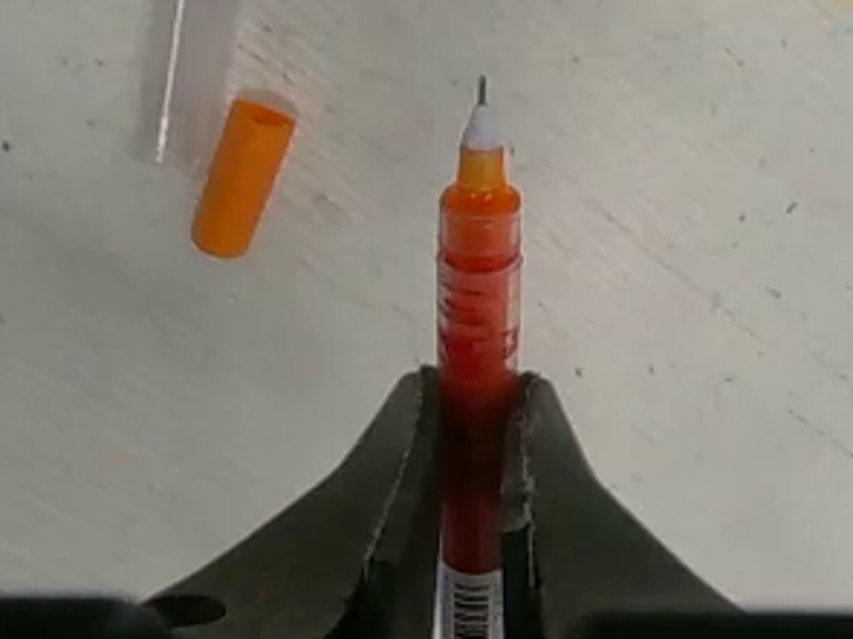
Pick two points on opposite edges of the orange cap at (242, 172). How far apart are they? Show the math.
Actual span: about 3.4 cm
Edges: (213, 257), (269, 96)
Apparent span = sqrt((269 - 213)^2 + (257 - 96)^2) = 170 px
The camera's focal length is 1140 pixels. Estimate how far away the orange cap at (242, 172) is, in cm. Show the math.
Distance from the camera = focal length * actual span / apparent span = 1140 * 3.4 / 170 = 22.8 cm
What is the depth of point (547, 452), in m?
0.117
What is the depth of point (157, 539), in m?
0.265
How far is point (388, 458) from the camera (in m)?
0.115
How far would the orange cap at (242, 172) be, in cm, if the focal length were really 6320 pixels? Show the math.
Distance from the camera = focal length * actual span / apparent span = 6320 * 3.4 / 170 = 126.4 cm
